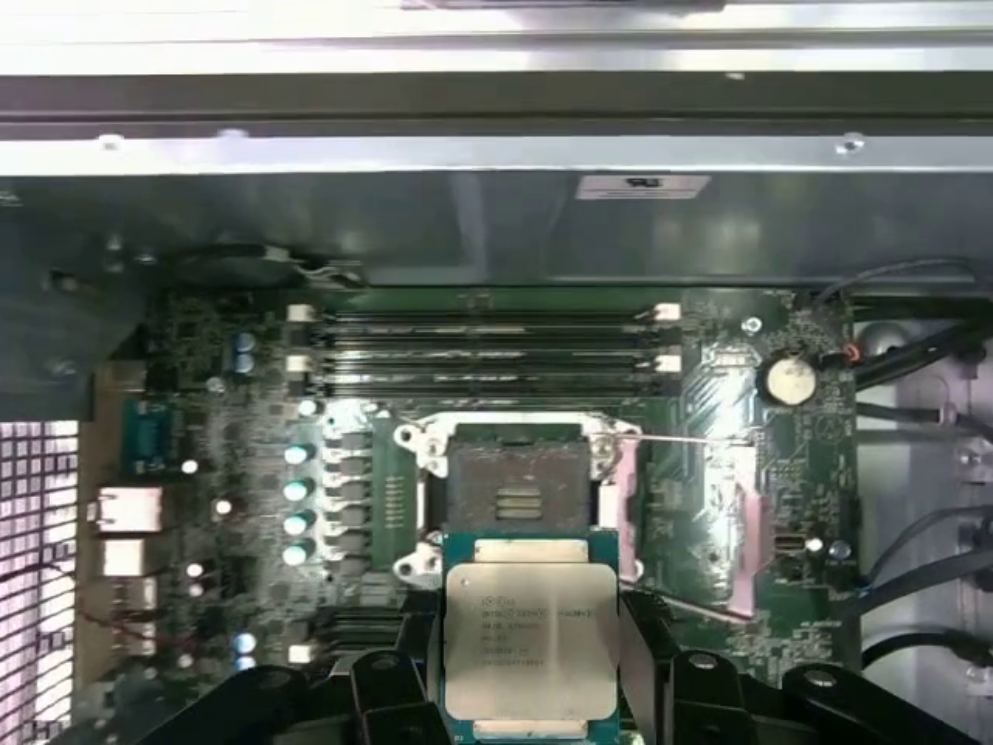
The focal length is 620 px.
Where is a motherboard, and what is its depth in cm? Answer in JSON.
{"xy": [315, 433], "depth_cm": 26.2}
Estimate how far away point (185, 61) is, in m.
0.11
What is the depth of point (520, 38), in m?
0.11
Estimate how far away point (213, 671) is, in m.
0.26
